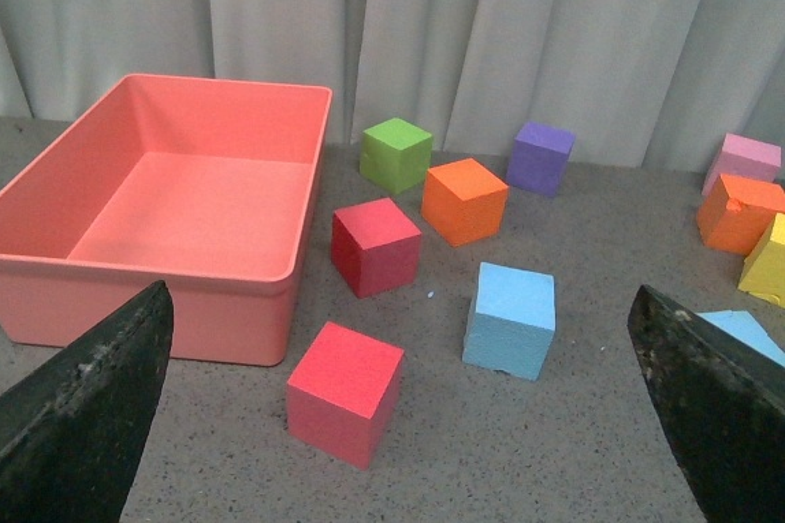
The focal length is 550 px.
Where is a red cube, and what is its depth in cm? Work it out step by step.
Pixel: (342, 387)
Opposite edges: (317, 447), (367, 336)
Size in pixels = √((367 − 317)² + (447 − 336)²) = 122 px
Actual size ≈ 8.0 cm
Depth = focal length × actual size ÷ size in pixels = 550 × 8.0 ÷ 122 = 36.1 cm
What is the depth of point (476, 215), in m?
0.547
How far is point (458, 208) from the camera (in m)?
0.533
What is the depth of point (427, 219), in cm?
59.1
